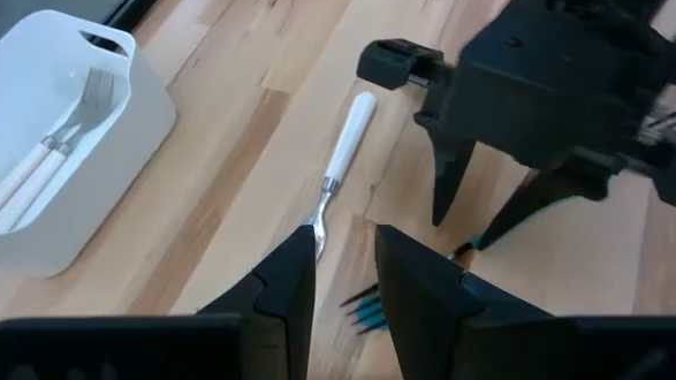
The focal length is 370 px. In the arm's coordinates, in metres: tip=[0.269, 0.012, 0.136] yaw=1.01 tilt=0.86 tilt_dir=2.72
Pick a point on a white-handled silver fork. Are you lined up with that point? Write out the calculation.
White-handled silver fork: at (344, 156)
Going straight down, the gripper lands at: (366, 316)
Error right in the image ≈ -0.008 m
Error up in the image ≈ 0.116 m
Image right, in the arm's axes = (cos(yaw), sin(yaw)) = (cos(1.01), sin(1.01)) = (0.532, 0.847)
Image up, in the arm's axes = (-sin(yaw), cos(yaw)) = (-0.847, 0.532)
Move = error right × image right + error up × image up = -0.008 × (0.532, 0.847) + 0.116 × (-0.847, 0.532) = (-0.103, 0.055) m
Goal = tip + move = (0.269, 0.012) + (-0.103, 0.055) = (0.166, 0.067) m
Length of the move = √((-0.103)² + 0.055²) = 0.117 m
Lined up (within 0.02 m)? 0.117 ≥ 0.02, so no
